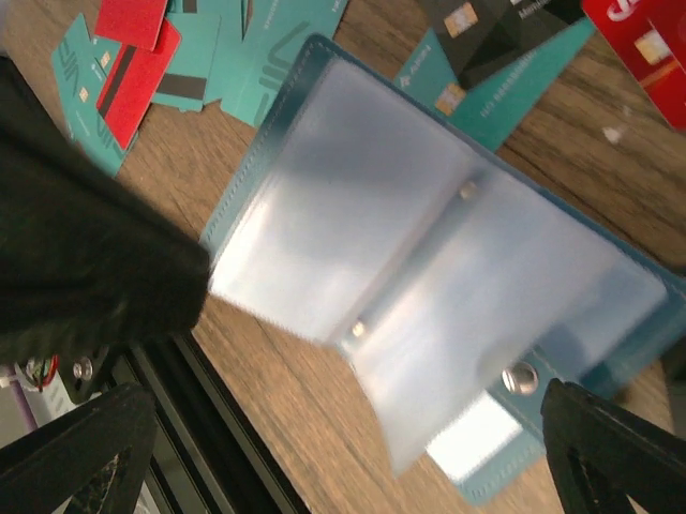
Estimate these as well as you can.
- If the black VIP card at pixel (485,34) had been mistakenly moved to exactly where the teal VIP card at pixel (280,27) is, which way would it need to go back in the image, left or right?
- right
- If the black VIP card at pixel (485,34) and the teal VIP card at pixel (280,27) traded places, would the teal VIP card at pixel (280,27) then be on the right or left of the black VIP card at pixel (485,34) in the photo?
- right
